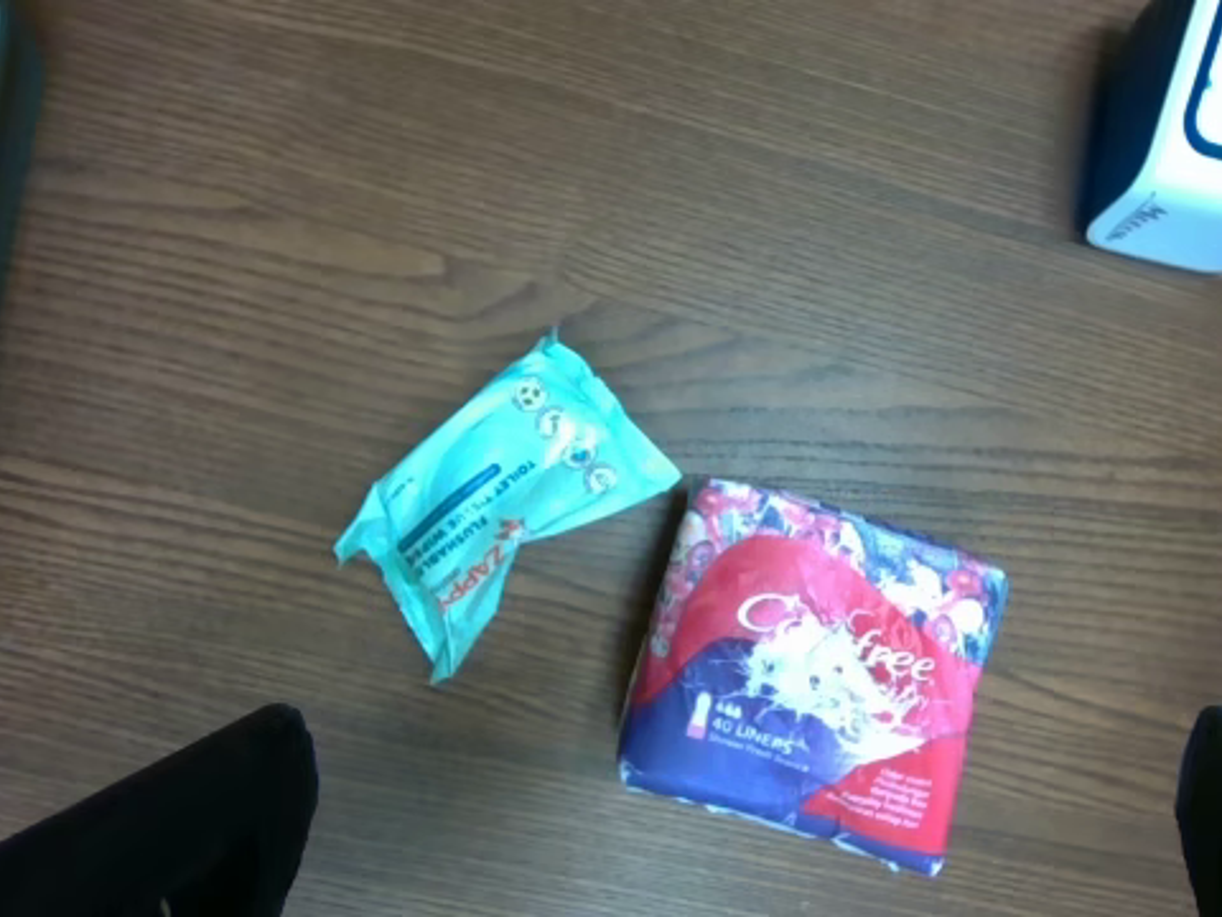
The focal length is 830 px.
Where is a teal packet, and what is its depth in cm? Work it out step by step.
Pixel: (538, 459)
Edge pixels: (393, 594), (618, 402)
Apparent size = √((618 − 393)² + (594 − 402)²) = 296 px
Actual size ≈ 11.8 cm
Distance = focal length × actual size / apparent size = 830 × 11.8 / 296 = 33.1 cm
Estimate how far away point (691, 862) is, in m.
0.351
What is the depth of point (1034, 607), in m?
0.387
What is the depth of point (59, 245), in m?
0.330
